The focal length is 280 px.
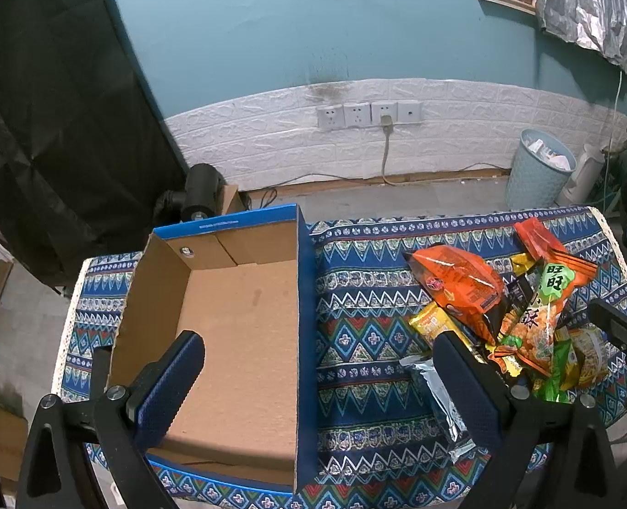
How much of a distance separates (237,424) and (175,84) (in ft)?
2.92

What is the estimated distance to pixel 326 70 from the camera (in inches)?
26.84

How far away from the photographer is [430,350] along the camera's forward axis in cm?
31.7

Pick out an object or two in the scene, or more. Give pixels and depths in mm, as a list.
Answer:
- empty box (245, 332): 370 mm

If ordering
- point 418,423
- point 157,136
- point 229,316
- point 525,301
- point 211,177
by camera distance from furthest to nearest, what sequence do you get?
point 211,177 → point 157,136 → point 229,316 → point 525,301 → point 418,423

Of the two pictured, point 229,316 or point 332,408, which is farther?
point 229,316

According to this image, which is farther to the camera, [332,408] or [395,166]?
[395,166]

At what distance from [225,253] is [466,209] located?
86.6 centimetres

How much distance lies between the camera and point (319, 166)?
0.97 metres

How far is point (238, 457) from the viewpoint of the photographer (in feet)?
0.88

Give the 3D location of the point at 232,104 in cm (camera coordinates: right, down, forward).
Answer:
(-25.2, -46.5, 75.9)

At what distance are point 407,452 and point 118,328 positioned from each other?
364mm

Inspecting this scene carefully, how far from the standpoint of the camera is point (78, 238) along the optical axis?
19.87 inches

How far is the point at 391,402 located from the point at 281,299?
0.663 feet

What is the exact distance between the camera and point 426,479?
0.21 metres

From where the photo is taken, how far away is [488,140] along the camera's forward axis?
2.745 ft

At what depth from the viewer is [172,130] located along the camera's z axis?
31.91 inches

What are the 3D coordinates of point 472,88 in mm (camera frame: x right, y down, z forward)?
(507, -532, 679)
